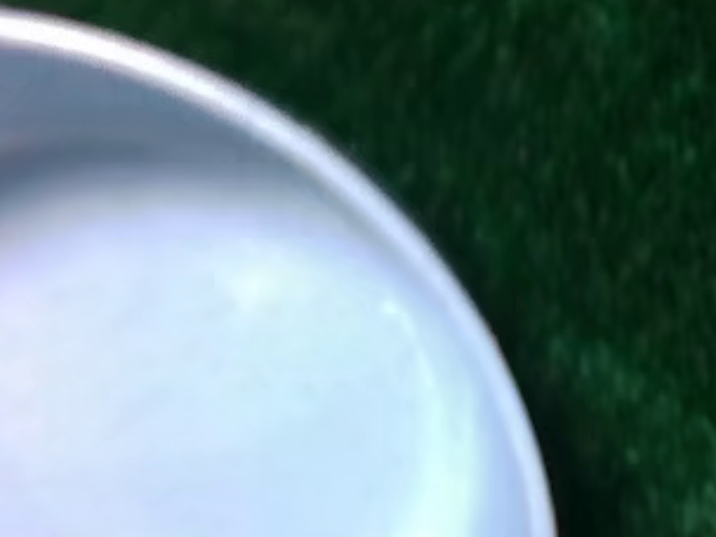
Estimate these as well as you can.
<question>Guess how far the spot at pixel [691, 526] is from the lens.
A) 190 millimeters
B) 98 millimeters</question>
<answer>A</answer>
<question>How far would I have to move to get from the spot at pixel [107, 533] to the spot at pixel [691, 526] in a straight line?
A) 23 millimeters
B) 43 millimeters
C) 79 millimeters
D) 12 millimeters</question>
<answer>C</answer>
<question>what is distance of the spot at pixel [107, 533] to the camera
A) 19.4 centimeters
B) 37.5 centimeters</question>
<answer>A</answer>
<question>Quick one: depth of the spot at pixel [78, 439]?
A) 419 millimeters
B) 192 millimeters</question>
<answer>B</answer>
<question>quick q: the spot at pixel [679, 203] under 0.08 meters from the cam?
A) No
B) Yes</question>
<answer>A</answer>
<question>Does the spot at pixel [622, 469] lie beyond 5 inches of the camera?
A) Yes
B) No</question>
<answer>A</answer>
